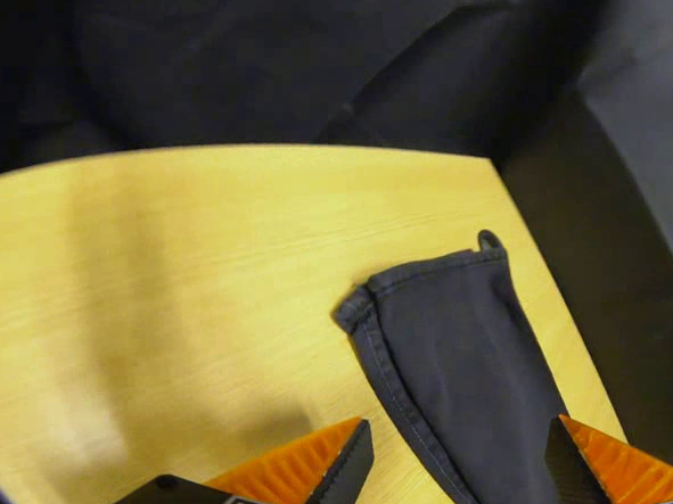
Query: Judging from the image, how far is the light wooden table seen at [178, 253] from the point at [541, 298]?
A. 11 inches
B. 17 inches
Result: B. 17 inches
Query: If I'm looking through this camera, how far away is the light wooden table seen at [178, 253]?
A. 8 inches
B. 5 inches
Result: A. 8 inches
Query: How far off is the point at [190, 349] from whoever took this picture?
A. 7 inches
B. 3 inches
C. 5 inches
D. 10 inches
Result: A. 7 inches
Query: Which is at less depth: the point at [610, 463] or the point at [527, 416]?
A. the point at [527, 416]
B. the point at [610, 463]
Result: B. the point at [610, 463]
